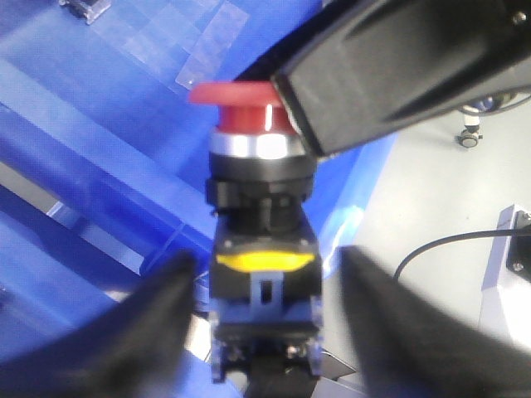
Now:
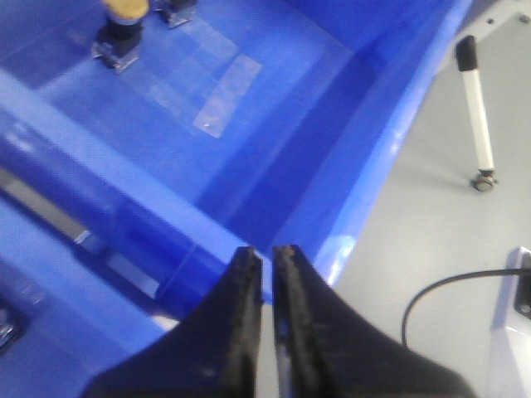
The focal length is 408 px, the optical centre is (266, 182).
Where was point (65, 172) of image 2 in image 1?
[27, 140]
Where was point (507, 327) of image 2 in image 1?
[500, 286]
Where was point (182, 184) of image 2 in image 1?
[166, 148]
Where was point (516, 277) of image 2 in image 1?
[509, 237]
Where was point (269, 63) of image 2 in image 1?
[257, 12]
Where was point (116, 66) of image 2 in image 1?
[86, 15]
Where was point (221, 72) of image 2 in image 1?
[204, 22]
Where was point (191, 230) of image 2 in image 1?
[178, 207]
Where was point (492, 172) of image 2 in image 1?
[477, 128]
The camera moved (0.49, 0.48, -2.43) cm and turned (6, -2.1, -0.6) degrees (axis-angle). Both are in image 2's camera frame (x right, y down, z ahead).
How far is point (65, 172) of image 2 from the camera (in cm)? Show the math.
Same point in image 1: (27, 140)
Lens distortion: small
Without the rotation = (27, 140) rotated by (-6, 2.1, 0.6) degrees = (48, 181)
Parallax in x = 48 − 65 = -17 px
Pixels from centre = 48 − 266 = -218 px
Depth = (focal length × move right − pixels from centre × move ahead) / parallax = (408 × 0.49 − (-218) × (-2.43)) / (-17) = (199.92 − 529.74) / (-17) = -329.82 / (-17) = 19.4 cm
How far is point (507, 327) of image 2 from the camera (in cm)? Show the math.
Same point in image 1: (500, 286)
Lens distortion: small
Without the rotation = (500, 286) rotated by (-6, 2.1, 0.6) degrees = (527, 339)
Parallax in x = 527 − 507 = 20 px
Pixels from centre = 527 − 266 = 261 px
Depth = (focal length × move right − pixels from centre × move ahead) / parallax = (408 × 0.49 − 261 × (-2.43)) / 20 = (199.92 − (-634.23)) / 20 = 834.15 / 20 = 41.7 cm
